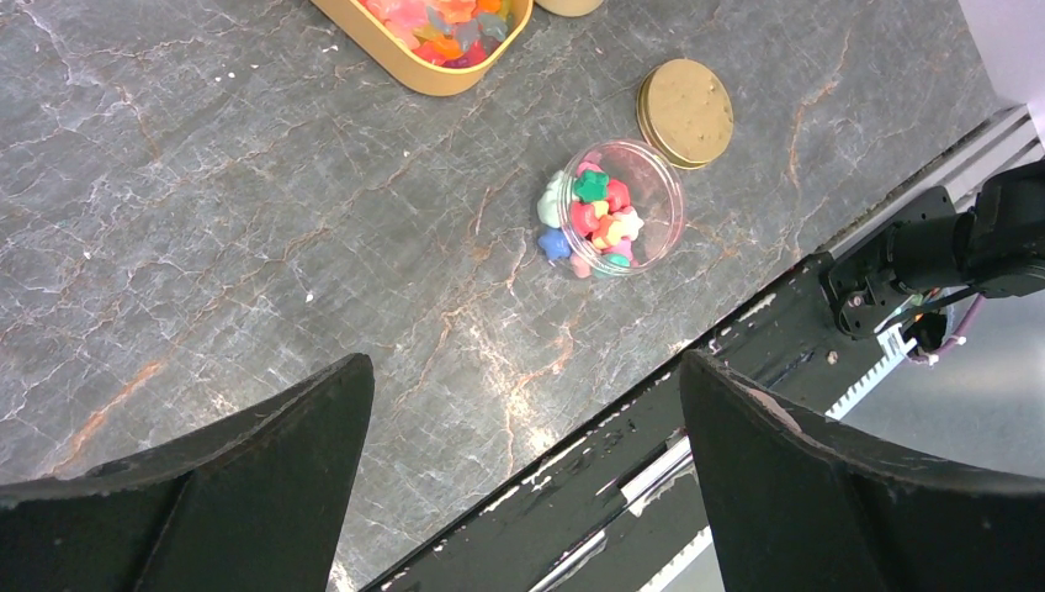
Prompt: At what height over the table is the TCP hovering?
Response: 189 millimetres

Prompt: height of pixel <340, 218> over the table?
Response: 0 millimetres

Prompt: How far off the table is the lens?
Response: 329 millimetres

